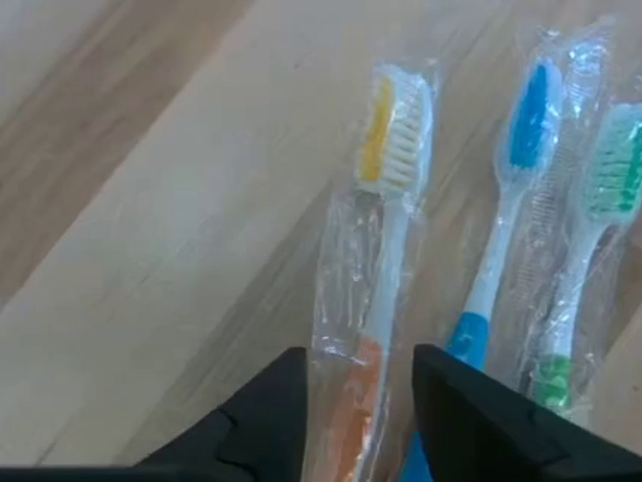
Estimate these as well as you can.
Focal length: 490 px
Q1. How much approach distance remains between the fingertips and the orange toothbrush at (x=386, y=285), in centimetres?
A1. approx. 1.8 centimetres

